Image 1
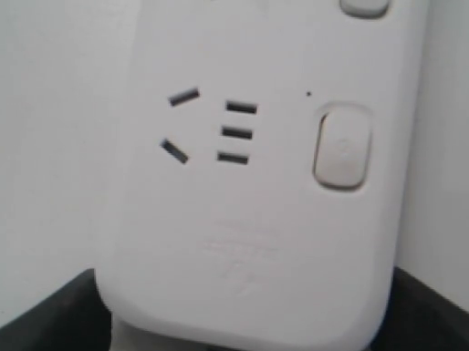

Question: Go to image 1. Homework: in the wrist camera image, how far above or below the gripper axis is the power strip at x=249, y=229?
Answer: 2.9cm up

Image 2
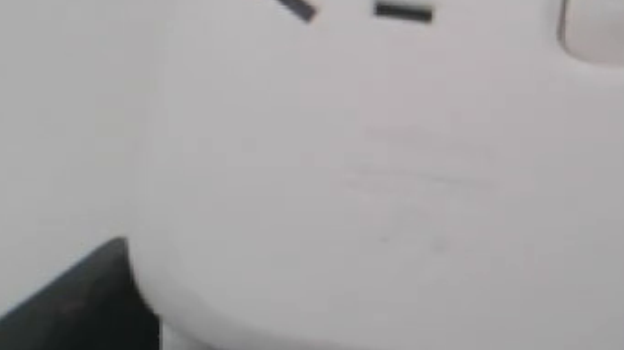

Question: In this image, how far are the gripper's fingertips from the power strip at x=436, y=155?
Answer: approximately 3.3cm

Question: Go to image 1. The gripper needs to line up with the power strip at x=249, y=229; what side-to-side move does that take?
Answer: 0.1cm right

